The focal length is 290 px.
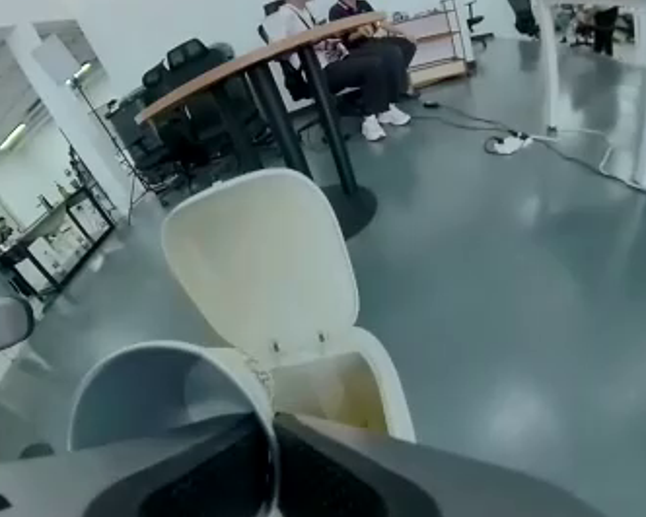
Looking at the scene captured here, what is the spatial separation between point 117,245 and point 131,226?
0.310 meters

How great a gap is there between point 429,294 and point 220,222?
76.4 cm

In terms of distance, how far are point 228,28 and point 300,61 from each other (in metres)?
2.086

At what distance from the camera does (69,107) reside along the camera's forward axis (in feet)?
6.978

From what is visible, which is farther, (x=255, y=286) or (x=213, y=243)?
(x=255, y=286)

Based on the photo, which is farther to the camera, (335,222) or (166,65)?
(166,65)

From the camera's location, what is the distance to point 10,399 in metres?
1.022

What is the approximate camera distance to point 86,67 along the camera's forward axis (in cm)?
383.4

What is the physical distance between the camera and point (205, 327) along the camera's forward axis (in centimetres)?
107.7

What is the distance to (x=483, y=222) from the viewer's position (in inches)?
41.48

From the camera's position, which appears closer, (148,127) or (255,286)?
(255,286)

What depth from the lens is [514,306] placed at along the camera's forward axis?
0.773 meters

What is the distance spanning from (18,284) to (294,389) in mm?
2963

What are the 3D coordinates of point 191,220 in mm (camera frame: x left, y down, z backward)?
(130, -40, -274)

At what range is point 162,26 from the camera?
2.316 meters

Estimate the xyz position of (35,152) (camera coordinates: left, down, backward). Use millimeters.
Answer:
(7349, -2993, -5296)

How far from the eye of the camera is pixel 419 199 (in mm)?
1280

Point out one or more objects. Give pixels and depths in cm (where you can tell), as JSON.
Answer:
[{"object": "white paper cup", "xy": [166, 401]}, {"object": "cream trash bin", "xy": [349, 387], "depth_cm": 45.7}, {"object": "tall table", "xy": [251, 61], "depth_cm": 60.5}]
